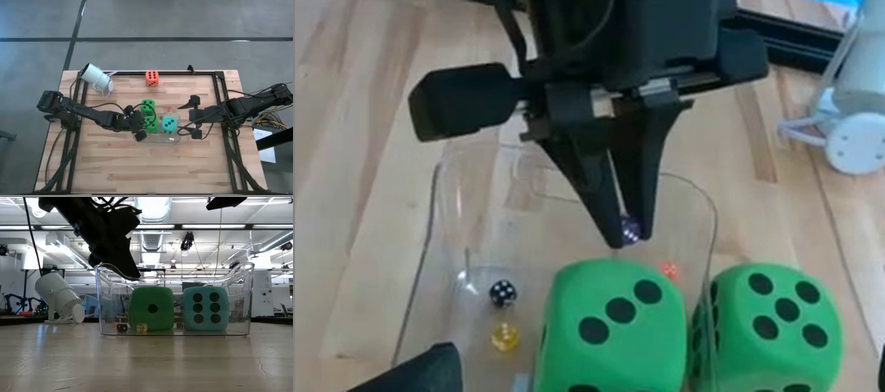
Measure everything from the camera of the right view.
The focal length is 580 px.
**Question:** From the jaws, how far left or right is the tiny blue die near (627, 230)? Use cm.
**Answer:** 1.3cm to the left

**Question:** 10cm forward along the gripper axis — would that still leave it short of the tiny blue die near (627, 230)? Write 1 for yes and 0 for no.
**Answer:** 1

